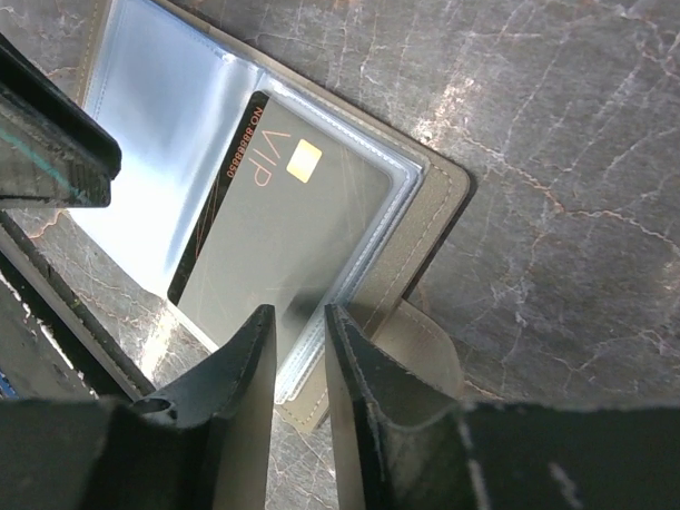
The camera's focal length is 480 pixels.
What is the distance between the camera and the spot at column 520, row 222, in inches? 5.0
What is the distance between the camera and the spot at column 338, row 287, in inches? 5.9
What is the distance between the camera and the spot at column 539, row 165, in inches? 4.9
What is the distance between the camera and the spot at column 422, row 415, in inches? 2.7
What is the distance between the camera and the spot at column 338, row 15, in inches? 5.6
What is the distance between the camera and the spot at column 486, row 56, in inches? 5.0
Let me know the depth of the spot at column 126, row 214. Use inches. 7.6
